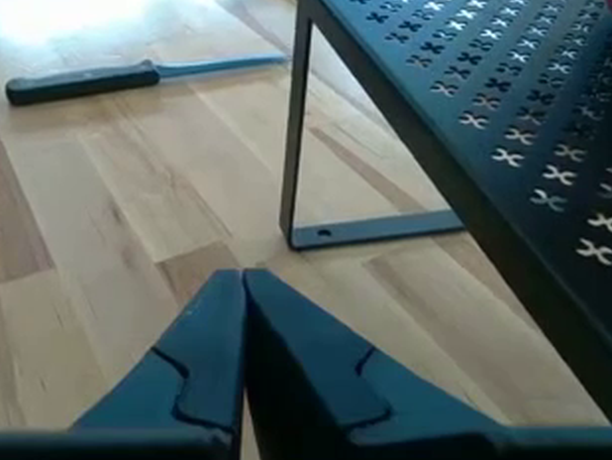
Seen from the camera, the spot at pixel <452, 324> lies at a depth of 30.5 cm.
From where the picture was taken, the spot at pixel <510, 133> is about 16.9 cm away.
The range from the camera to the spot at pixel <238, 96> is 43.9 cm.
